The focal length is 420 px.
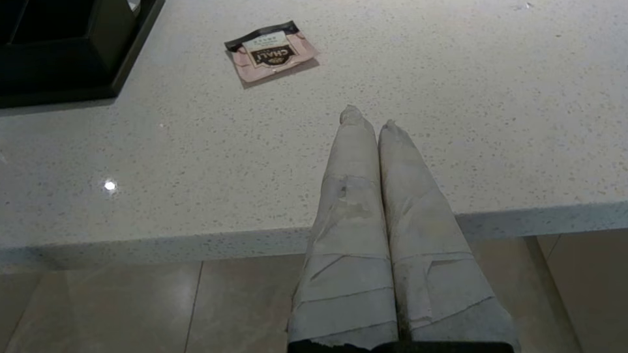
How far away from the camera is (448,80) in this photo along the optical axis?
0.425m

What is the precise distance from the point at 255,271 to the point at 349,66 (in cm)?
99.8

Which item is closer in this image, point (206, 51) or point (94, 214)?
point (94, 214)

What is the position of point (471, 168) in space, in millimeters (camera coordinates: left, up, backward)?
(-133, 7, -348)

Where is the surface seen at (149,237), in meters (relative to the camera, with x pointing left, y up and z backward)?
(0.129, -0.048, -0.342)

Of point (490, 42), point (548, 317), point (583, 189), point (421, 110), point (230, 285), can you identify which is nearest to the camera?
point (583, 189)

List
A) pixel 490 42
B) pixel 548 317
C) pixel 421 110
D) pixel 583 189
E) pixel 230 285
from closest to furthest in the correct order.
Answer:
pixel 583 189, pixel 421 110, pixel 490 42, pixel 548 317, pixel 230 285

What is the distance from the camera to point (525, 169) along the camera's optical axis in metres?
0.340

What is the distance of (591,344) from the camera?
3.037 ft

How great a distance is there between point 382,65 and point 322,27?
0.367 feet

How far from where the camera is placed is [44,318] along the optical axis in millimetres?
1325

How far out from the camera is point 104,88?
1.506 feet

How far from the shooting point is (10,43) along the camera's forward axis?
44.1 cm

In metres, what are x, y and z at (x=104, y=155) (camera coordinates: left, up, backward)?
(0.198, 0.020, -0.412)

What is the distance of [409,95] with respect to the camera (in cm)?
41.7

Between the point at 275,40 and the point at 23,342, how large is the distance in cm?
129.3

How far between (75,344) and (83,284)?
0.190m

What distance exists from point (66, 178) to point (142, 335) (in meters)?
1.010

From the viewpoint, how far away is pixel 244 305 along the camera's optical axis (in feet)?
4.200

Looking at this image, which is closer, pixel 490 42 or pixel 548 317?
pixel 490 42

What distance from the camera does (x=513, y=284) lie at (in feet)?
3.712

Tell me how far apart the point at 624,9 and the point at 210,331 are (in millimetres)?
1201

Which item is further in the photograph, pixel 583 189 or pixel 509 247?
pixel 509 247
